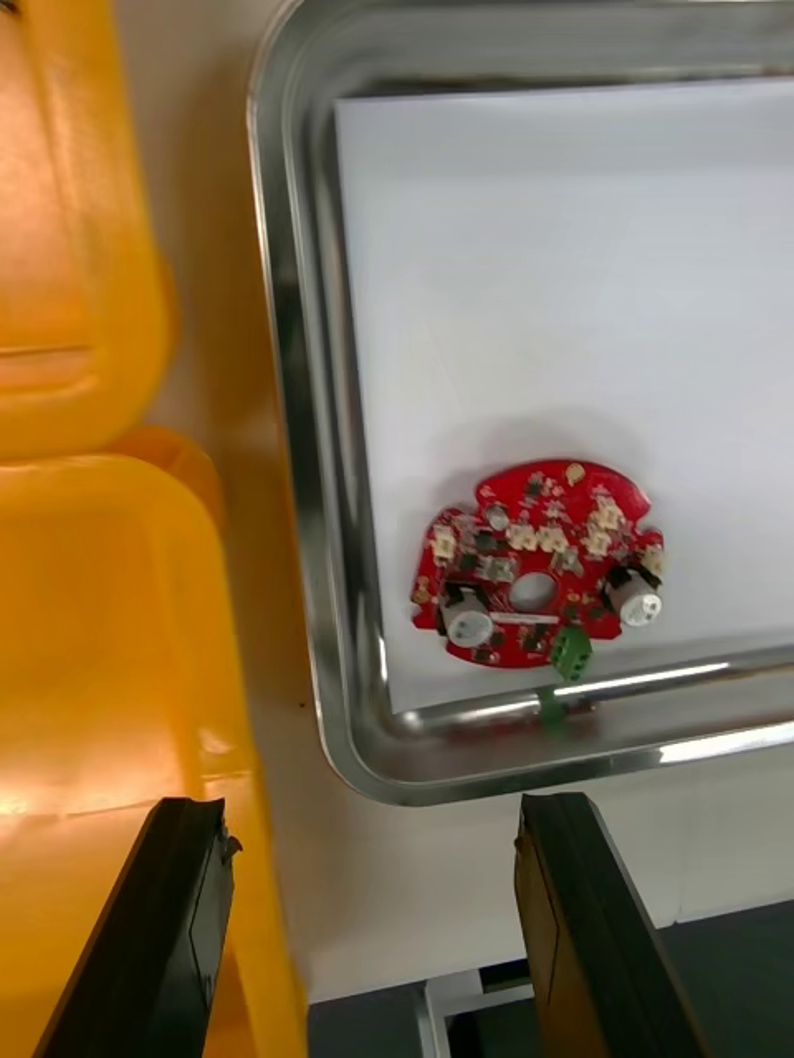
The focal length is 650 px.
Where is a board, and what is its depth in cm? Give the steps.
Position in the image: (540, 562)
Edges: (421, 549), (661, 581)
Apparent size = sqrt((661 - 421)^2 + (581 - 549)^2) = 242 px
True size: about 9.0 cm
Depth = focal length * true size / apparent size = 650 * 9.0 / 242 = 24.2 cm
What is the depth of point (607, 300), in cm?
21.8
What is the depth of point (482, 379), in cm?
22.0
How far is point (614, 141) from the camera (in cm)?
20.2
